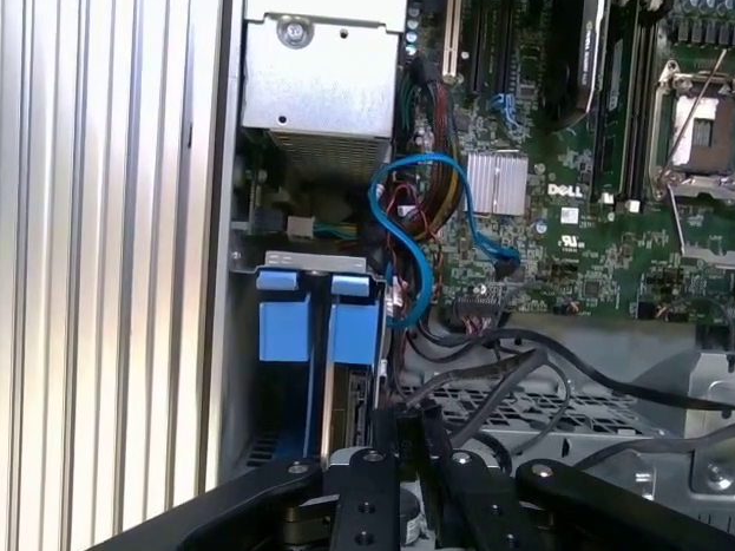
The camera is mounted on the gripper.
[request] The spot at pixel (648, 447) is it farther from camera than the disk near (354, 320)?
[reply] Yes.
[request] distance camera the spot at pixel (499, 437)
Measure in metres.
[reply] 0.271
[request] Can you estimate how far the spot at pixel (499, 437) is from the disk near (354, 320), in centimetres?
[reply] 12.9
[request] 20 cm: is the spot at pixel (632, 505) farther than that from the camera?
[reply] No.
